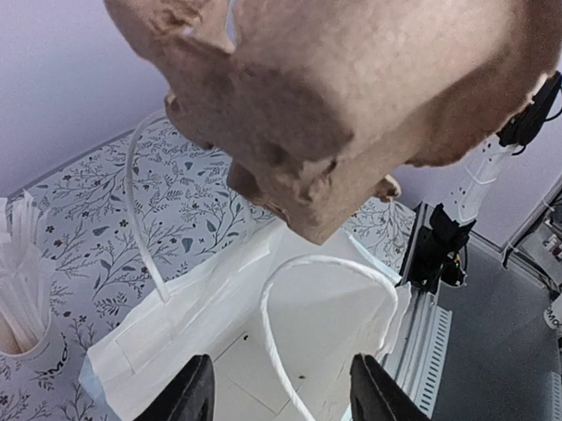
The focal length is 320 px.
Depth estimate for the surface at (490, 158), please. (in cm)
Answer:
41.7
So is the surface at (400, 341) further from the camera than 40cm, would you say?
Answer:
yes
I want to know how far the surface at (294, 307) is from the camera. (in cm)
Answer:
33.4
How far into the scene is the surface at (313, 313), counting from the camera in cm?
Answer:
32.1
The surface at (104, 241) or the surface at (417, 298): which one is farther away from the camera?
Answer:
surface at (417, 298)
Please report the distance between the lens and the surface at (61, 174). (in cm)
Answer:
55.5
